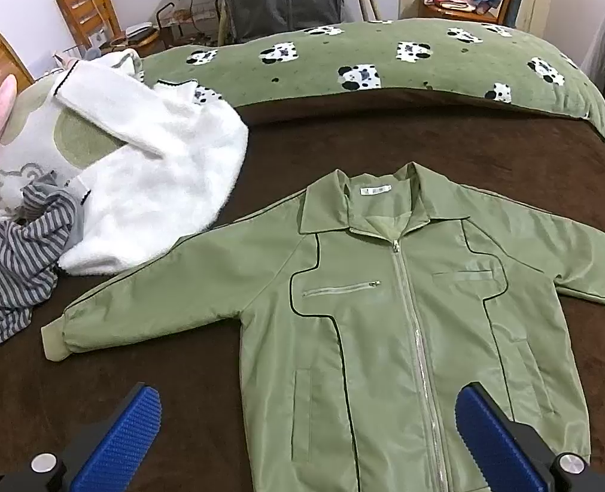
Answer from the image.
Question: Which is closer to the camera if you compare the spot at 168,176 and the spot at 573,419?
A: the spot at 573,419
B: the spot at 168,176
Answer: A

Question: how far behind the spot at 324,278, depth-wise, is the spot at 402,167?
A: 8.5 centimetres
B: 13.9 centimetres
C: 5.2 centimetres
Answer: B

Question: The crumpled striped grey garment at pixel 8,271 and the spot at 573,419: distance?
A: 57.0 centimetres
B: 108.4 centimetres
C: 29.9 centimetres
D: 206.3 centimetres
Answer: B

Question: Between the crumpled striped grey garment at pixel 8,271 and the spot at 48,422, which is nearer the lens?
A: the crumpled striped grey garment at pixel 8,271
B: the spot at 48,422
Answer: B

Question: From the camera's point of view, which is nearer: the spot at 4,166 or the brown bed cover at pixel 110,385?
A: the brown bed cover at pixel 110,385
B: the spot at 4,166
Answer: A

